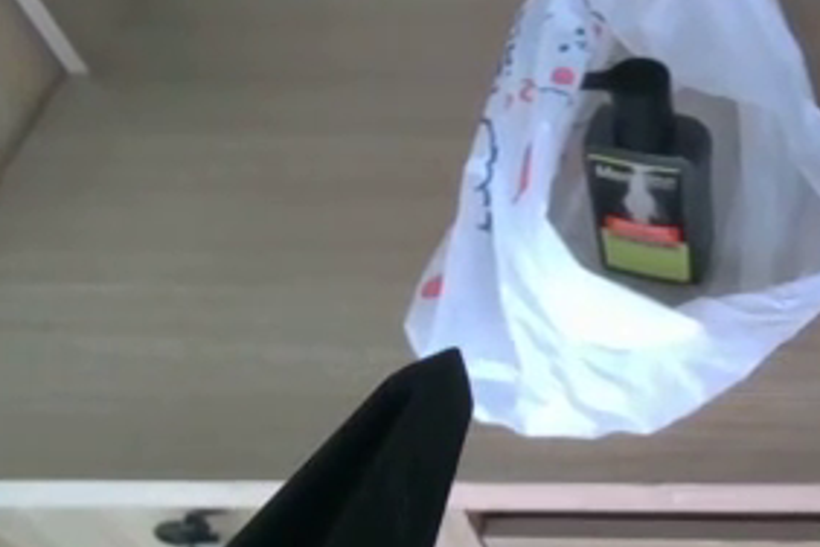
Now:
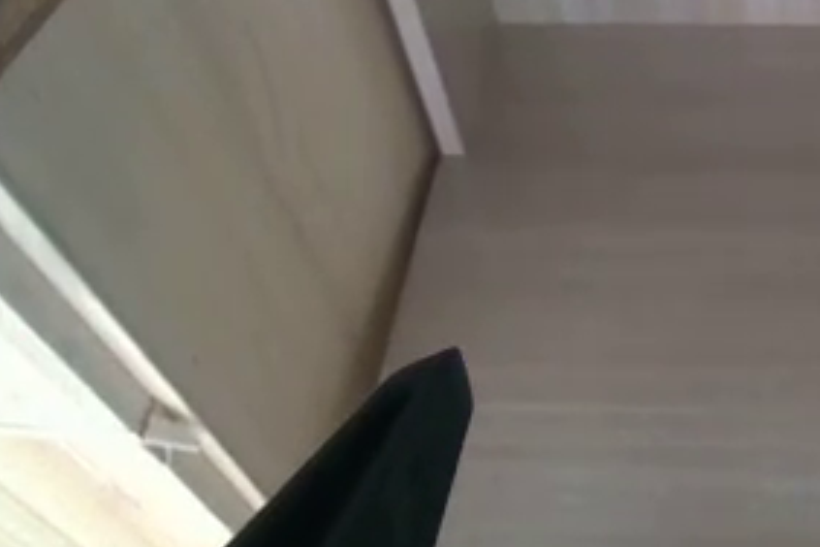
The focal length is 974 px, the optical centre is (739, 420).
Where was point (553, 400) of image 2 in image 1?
[103, 283]
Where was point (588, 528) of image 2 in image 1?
[97, 389]
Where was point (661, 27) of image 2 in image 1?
out of view
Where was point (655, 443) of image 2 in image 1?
[183, 319]
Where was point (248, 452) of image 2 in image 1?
out of view
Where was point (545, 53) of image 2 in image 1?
out of view
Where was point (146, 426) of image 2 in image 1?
out of view
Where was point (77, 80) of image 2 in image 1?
out of view
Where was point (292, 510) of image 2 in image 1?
on the gripper
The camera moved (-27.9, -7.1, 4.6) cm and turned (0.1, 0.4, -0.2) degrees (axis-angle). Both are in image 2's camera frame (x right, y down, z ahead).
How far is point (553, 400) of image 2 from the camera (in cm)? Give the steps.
In image 1: (103, 283)
Lens distortion: small
Without the rotation = (103, 283) rotated by (-0.1, -0.4, 0.2) degrees = (94, 282)
Parallax in x = 94 - 553 = -459 px
Pixels from centre = 94 - 739 = -645 px
Depth = (focal length × move right - pixels from centre × move ahead) / parallax = (974 × (-27.9) - (-645) × 4.6) / (-459) = (-27174.6 - (-2967)) / (-459) = -24207.6 / (-459) = 52.7 cm
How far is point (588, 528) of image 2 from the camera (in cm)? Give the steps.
In image 1: (97, 389)
Lens distortion: small
Without the rotation = (97, 389) rotated by (-0.1, -0.4, 0.2) degrees = (87, 388)
Parallax in x = 87 - 588 = -501 px
Pixels from centre = 87 - 739 = -652 px
Depth = (focal length × move right - pixels from centre × move ahead) / parallax = (974 × (-27.9) - (-652) × 4.6) / (-501) = (-27174.6 - (-2999.2)) / (-501) = -24175.4 / (-501) = 48.3 cm
